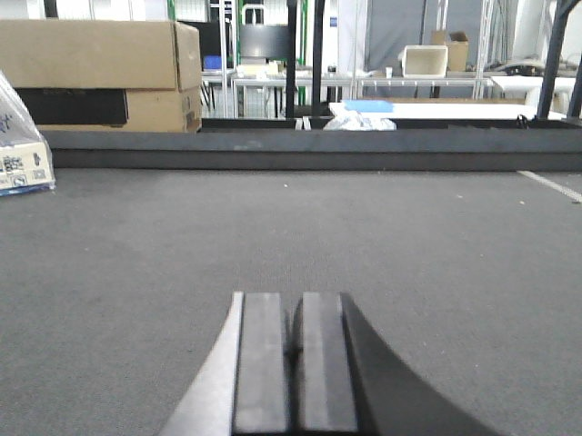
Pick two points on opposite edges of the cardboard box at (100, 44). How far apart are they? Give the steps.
Physical size: about 12.2 cm
Edge pixels: (100, 21), (100, 87)
Apparent size = 87 - 21 = 66 px
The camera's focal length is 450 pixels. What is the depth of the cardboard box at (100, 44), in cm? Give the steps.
Depth = focal length * physical size / apparent size = 450 * 12.2 / 66 = 83.2 cm
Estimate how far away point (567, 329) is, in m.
0.404
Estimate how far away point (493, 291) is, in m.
0.465
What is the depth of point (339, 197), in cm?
75.3
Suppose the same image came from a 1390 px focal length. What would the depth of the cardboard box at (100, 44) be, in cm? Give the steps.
Depth = focal length * physical size / apparent size = 1390 * 12.2 / 66 = 256.9 cm
